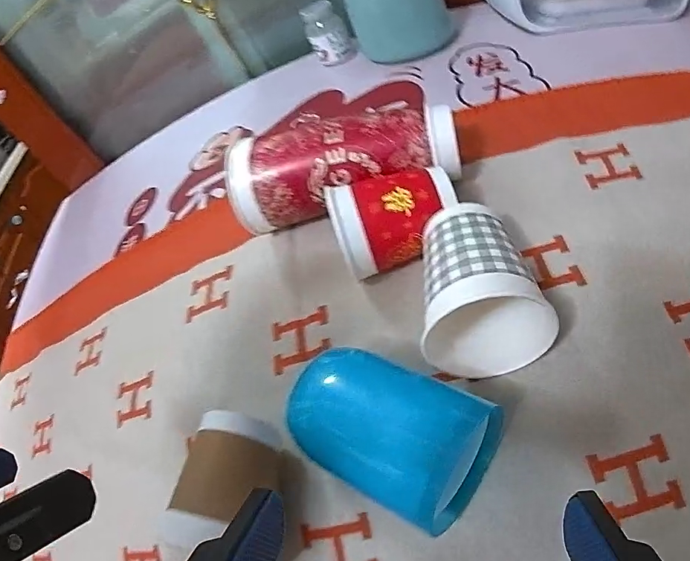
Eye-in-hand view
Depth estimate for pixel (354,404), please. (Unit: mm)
221 mm

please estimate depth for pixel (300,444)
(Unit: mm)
242 mm

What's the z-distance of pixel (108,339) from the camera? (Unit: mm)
445 mm

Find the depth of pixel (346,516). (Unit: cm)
24.7 cm

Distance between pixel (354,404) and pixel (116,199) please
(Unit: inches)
22.8 in

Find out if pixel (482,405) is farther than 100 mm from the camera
yes

